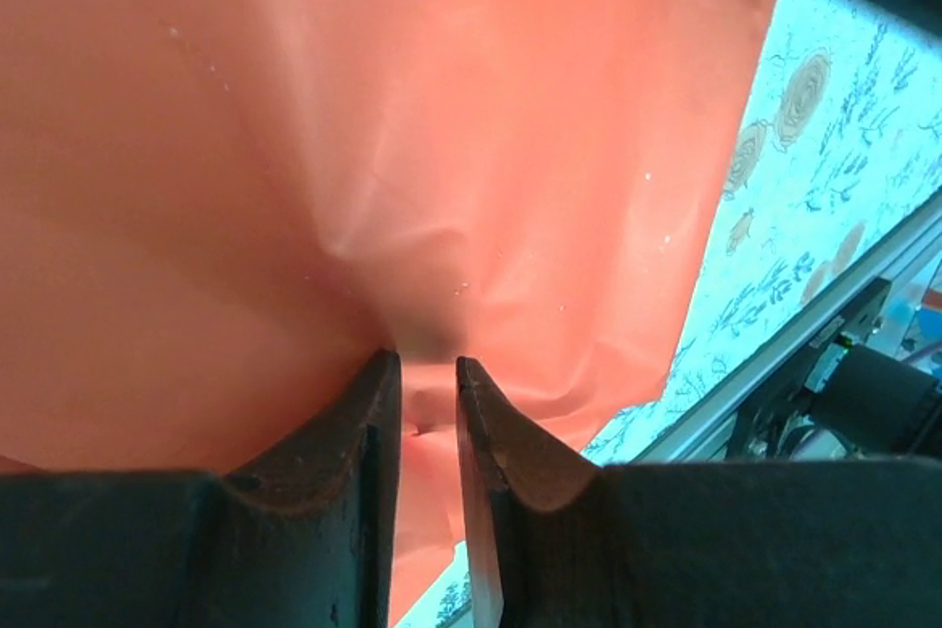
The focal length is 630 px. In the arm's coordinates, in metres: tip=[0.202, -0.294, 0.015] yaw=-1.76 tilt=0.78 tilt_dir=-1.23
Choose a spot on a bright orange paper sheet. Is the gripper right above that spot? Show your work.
Bright orange paper sheet: at (239, 144)
Where the gripper would land: (420, 362)
Error right in the image ≈ -0.037 m
Error up in the image ≈ 0.059 m
Image right, in the arm's axes = (cos(yaw), sin(yaw)) = (cos(-1.76), sin(-1.76)) = (-0.188, -0.982)
Image up, in the arm's axes = (-sin(yaw), cos(yaw)) = (0.982, -0.188)
Move = error right × image right + error up × image up = -0.037 × (-0.188, -0.982) + 0.059 × (0.982, -0.188) = (0.065, 0.025) m
New position = tip + move = (0.202, -0.294) + (0.065, 0.025) = (0.267, -0.269) m
Distance to move = √(0.065² + 0.025²) = 0.070 m
Lined up (within 0.02 m)? 0.070 ≥ 0.02, so no
